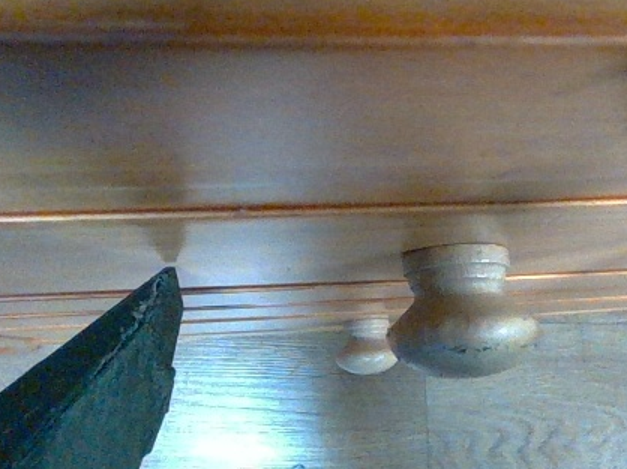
How far left or right should I steer the arm to line up with the close drawer @ <338, 128>?
1.1 centimeters left
How far above or below the gripper's pointing line is the close drawer @ <338, 128> in the wrist camera image?
4.2 centimeters up
